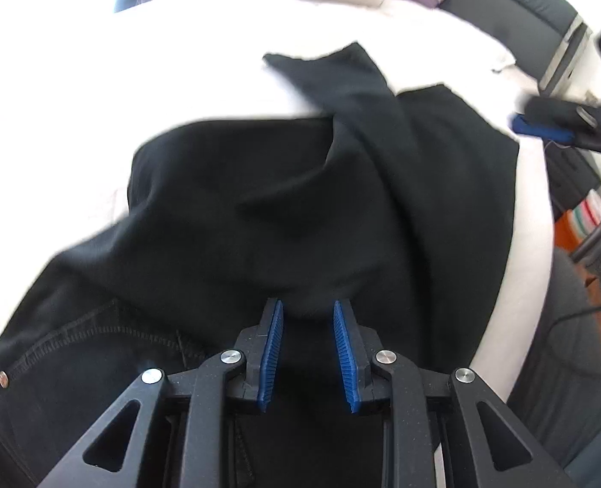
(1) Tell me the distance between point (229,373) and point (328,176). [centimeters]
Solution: approximately 14.0 cm
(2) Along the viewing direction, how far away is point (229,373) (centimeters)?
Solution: approximately 6.9 cm
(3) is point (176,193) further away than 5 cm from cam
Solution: yes
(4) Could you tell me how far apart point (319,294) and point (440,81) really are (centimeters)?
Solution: approximately 46.4 cm
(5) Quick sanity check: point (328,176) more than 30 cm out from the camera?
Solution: no
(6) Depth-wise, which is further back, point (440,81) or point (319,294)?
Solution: point (440,81)
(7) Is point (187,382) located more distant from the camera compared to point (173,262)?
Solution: no
